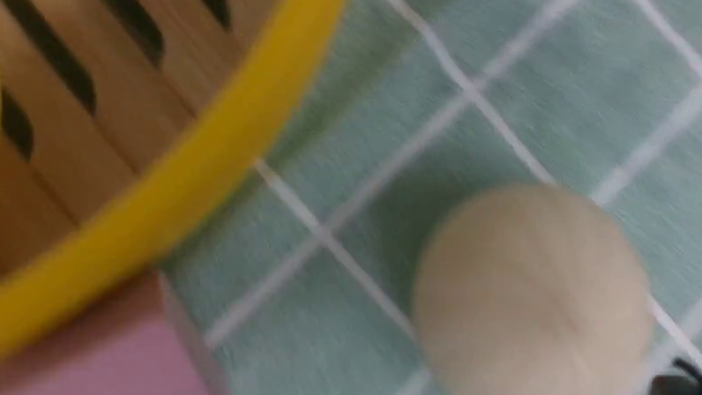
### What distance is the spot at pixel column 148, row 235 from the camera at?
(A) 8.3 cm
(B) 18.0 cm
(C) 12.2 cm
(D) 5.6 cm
(C) 12.2 cm

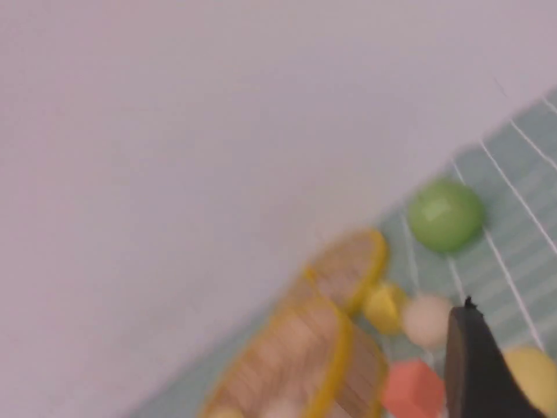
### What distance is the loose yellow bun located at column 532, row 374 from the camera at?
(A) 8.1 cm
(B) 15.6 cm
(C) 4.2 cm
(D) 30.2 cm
(D) 30.2 cm

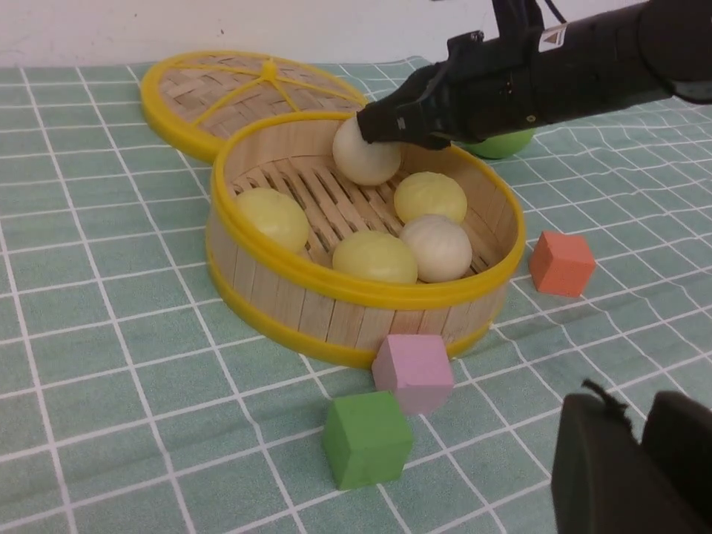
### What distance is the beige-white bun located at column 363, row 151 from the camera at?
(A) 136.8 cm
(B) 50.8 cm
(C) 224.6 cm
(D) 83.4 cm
(B) 50.8 cm

